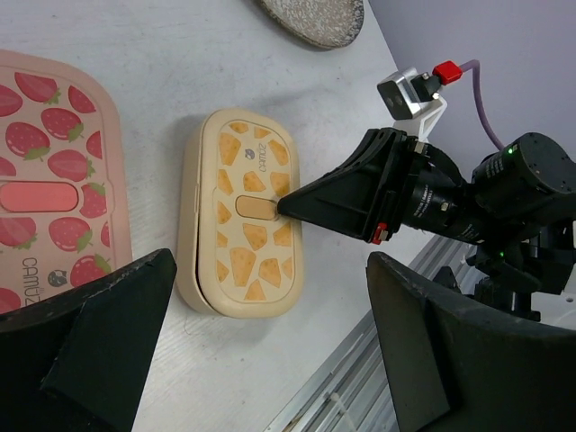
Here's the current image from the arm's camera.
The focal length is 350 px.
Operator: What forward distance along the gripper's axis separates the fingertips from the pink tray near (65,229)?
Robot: About 52 millimeters.
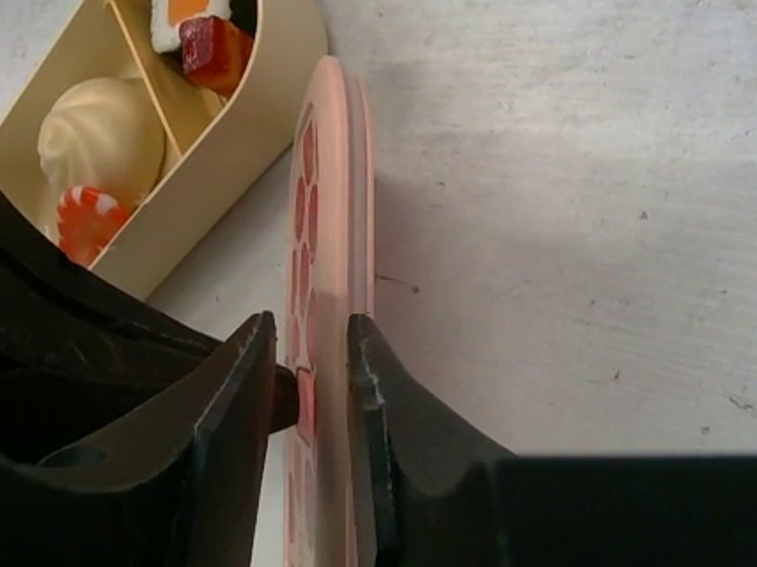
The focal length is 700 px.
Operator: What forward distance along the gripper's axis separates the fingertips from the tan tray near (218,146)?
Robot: About 93 millimeters.
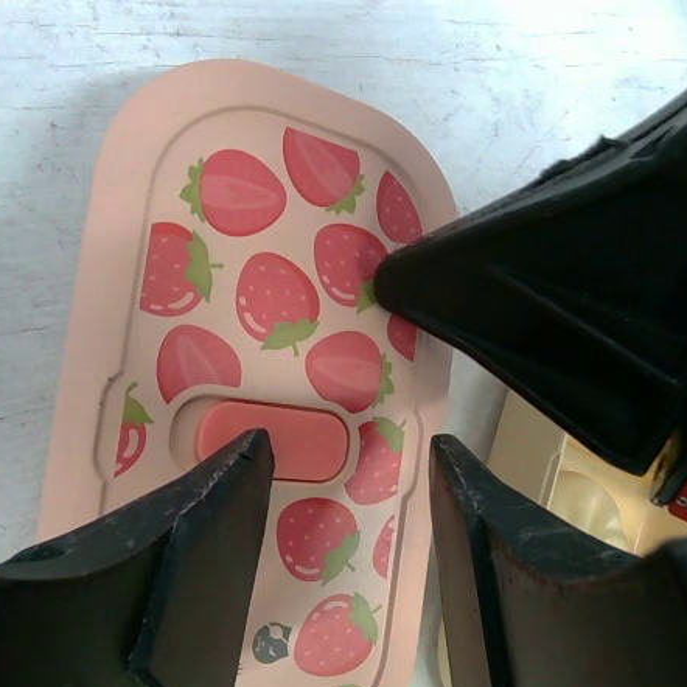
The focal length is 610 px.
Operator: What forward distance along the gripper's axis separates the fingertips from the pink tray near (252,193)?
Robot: About 48 millimeters.
